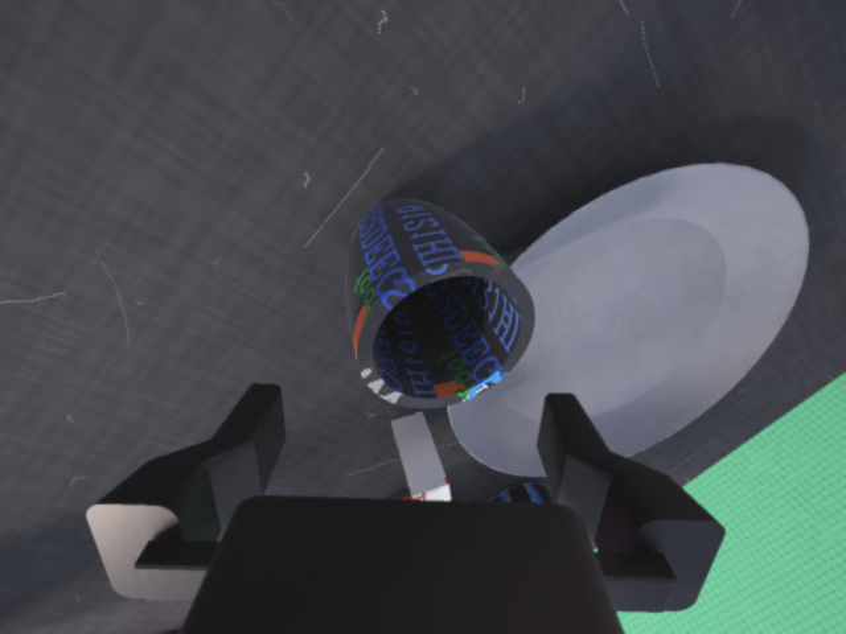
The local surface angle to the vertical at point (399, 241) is 3 deg.
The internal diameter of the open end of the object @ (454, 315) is 5.0 centimetres.
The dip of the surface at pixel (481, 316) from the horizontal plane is 87 deg.
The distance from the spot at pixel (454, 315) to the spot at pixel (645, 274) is 12.3 centimetres.
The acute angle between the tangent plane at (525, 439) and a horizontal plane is 24 deg.
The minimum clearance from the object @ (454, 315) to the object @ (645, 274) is 1.2 centimetres.
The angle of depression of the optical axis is 50 deg.
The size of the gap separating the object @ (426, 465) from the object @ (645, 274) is 1.2 centimetres.
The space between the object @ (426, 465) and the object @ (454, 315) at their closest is 8.3 centimetres.
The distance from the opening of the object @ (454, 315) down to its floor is 6.8 centimetres.
